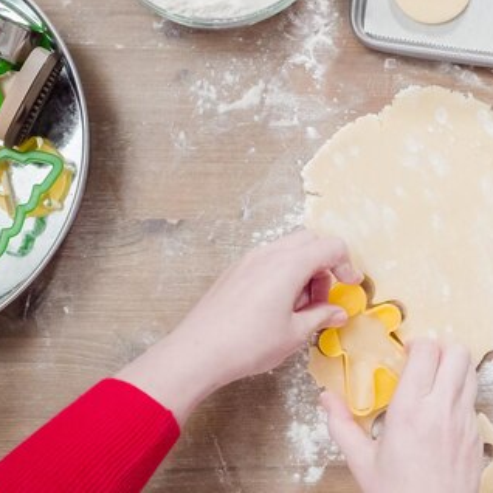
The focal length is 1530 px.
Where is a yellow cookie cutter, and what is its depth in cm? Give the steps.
Position in the image: (337, 351)
Endpoints: (351, 286), (377, 411)
Size in pixels = √((377 − 351)² + (411 − 286)²) = 128 px
Actual size ≈ 8.8 cm
Depth = focal length × actual size / size in pixels = 1530 × 8.8 / 128 = 105.2 cm
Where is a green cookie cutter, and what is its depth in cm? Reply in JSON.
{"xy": [19, 208], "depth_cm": 100.4}
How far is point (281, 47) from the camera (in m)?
1.08
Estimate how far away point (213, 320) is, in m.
1.01
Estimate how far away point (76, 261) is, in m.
1.07
